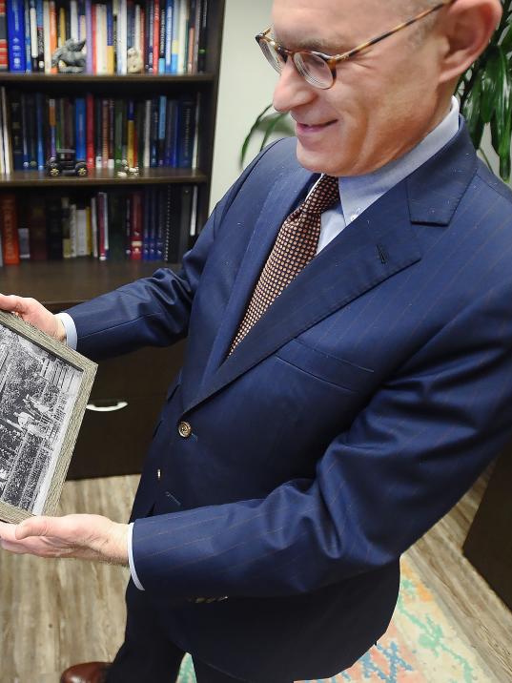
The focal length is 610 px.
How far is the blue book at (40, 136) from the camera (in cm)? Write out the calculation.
Edges: (39, 93), (41, 170)
Physical size ≈ 23.8 cm
Apparent size = √((41 - 39)² + (170 - 93)²) = 77 px
Distance from the camera = focal length · physical size / apparent size = 610 · 23.8 / 77 = 188.5 cm
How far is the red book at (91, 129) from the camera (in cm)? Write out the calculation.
Edges: (91, 95), (90, 173)
Physical size ≈ 24.7 cm
Apparent size = √((91 - 90)² + (173 - 95)²) = 78 px
Distance from the camera = focal length · physical size / apparent size = 610 · 24.7 / 78 = 193.2 cm
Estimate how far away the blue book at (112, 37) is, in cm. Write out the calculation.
Edges: (112, 0), (110, 74)
Physical size ≈ 21.7 cm
Apparent size = √((112 - 110)² + (74 - 0)²) = 74 px
Distance from the camera = focal length · physical size / apparent size = 610 · 21.7 / 74 = 178.9 cm
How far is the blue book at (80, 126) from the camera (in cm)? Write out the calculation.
Edges: (80, 98), (80, 161)
Physical size ≈ 20.0 cm
Apparent size = 161 - 98 = 63 px
Distance from the camera = focal length · physical size / apparent size = 610 · 20.0 / 63 = 193.7 cm
